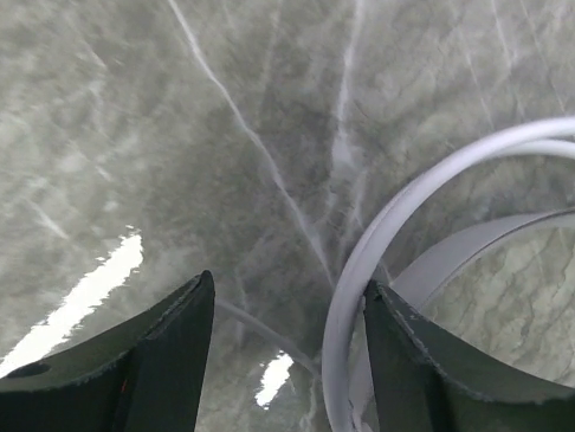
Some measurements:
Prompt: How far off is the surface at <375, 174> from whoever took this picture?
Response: approximately 17.8 centimeters

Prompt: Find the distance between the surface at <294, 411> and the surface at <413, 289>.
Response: approximately 6.8 centimeters

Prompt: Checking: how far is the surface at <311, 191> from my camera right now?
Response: approximately 17.5 centimeters

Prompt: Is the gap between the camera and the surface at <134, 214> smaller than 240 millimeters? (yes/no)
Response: yes

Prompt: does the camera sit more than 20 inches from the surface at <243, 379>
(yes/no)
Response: no

